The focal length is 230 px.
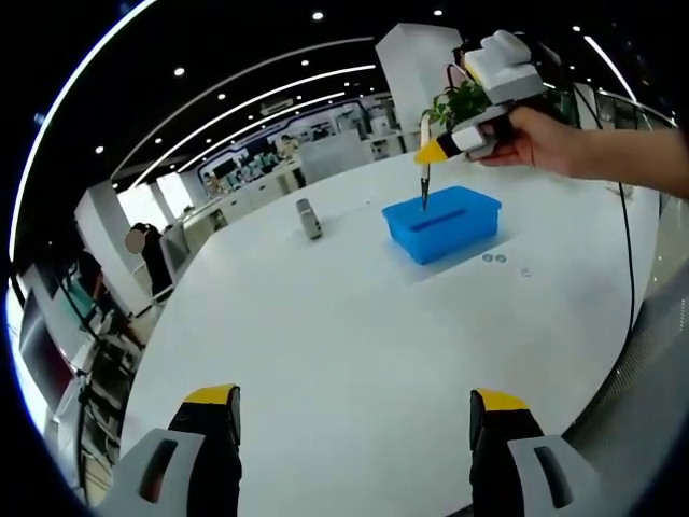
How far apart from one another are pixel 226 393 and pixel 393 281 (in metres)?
0.253

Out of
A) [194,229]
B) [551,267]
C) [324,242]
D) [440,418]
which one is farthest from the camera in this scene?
[194,229]

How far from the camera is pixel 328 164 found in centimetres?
156.8

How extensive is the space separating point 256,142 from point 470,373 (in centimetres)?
578.9

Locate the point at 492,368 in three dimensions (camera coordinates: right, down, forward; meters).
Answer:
(0.124, 0.081, 0.171)

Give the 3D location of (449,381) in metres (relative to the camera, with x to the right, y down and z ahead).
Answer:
(0.082, 0.091, 0.178)

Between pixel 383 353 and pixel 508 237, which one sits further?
pixel 508 237

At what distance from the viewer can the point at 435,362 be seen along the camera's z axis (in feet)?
0.650

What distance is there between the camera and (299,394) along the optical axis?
0.690 ft

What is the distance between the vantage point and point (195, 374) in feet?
0.880

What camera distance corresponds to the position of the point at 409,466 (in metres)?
0.130

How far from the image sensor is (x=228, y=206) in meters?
2.322

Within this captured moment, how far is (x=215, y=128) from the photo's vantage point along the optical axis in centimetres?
378.5

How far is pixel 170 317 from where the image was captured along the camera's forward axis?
0.445m

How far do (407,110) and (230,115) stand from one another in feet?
13.213

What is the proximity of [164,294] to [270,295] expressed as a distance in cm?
145.3

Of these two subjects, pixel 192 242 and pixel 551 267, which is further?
pixel 192 242

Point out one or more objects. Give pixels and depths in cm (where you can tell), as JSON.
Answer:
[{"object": "container", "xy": [441, 222]}, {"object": "small grey box", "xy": [309, 218], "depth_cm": 45.3}]
